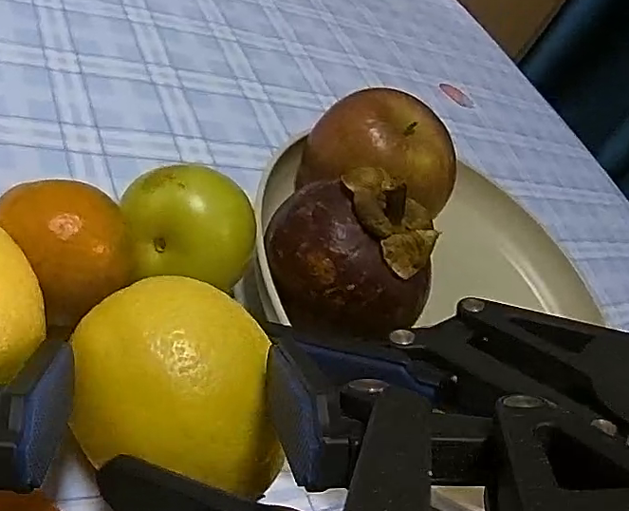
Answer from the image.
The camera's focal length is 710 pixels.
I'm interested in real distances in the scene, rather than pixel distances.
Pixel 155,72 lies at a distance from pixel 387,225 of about 15.4 cm.
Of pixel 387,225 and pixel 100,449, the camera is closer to pixel 100,449.
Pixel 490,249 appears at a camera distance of 35.1 cm.
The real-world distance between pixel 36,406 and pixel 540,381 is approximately 13.2 cm.
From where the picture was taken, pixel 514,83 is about 57.6 cm away.
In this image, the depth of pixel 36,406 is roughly 10.7 cm.
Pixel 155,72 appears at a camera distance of 31.5 cm.
